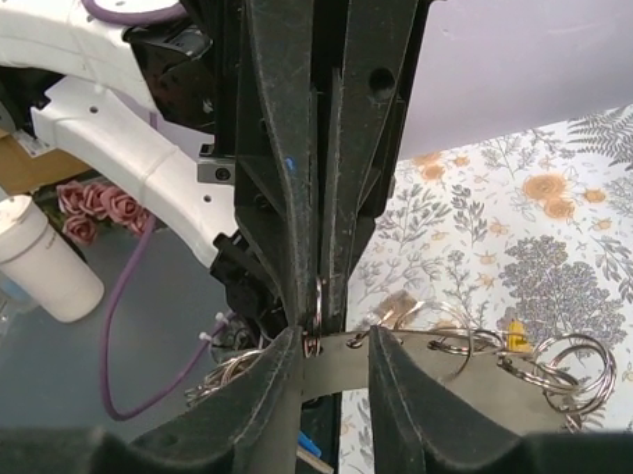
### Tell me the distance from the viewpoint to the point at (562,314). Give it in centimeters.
Somewhere near 47.4 cm.

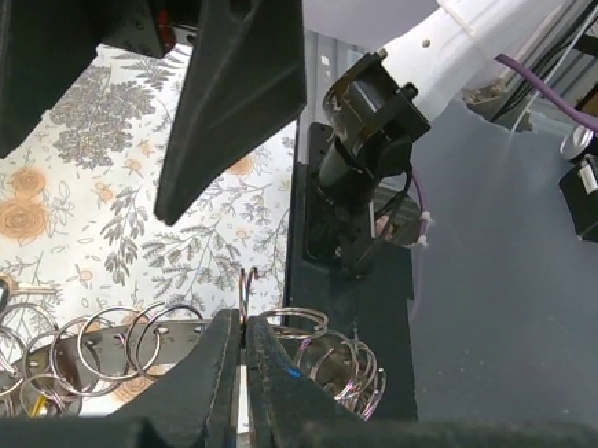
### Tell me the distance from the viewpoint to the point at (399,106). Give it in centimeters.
Somewhere near 46.0 cm.

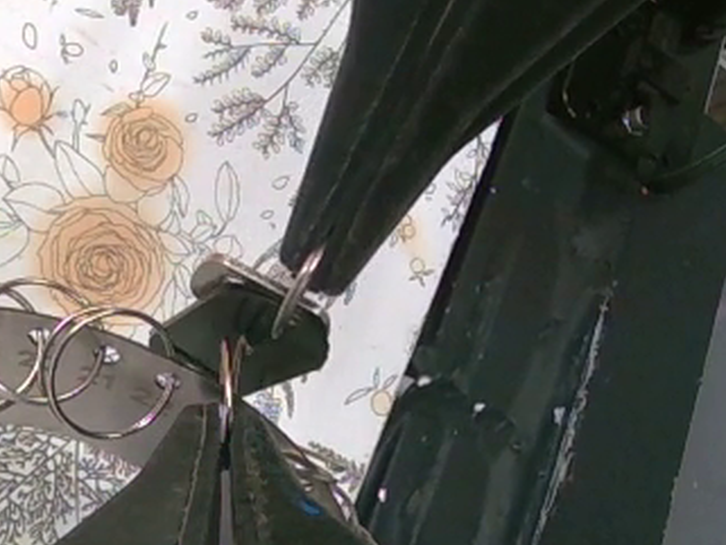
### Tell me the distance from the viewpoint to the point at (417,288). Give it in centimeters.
Somewhere near 31.9 cm.

